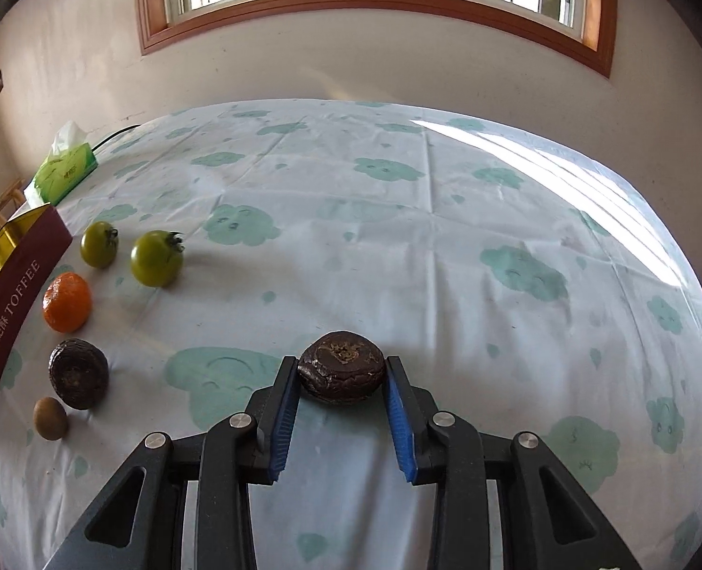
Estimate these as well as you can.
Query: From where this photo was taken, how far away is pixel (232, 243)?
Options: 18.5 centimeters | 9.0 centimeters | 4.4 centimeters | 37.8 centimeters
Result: 18.5 centimeters
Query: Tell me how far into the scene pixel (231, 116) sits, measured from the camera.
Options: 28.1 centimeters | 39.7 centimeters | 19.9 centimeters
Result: 39.7 centimeters
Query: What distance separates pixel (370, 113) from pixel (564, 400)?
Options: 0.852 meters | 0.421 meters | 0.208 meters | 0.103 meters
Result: 0.421 meters
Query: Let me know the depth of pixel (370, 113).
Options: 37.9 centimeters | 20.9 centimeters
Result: 37.9 centimeters
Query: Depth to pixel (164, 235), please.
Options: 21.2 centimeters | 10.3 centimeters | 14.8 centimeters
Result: 14.8 centimeters
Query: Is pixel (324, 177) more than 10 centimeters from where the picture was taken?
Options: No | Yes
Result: Yes
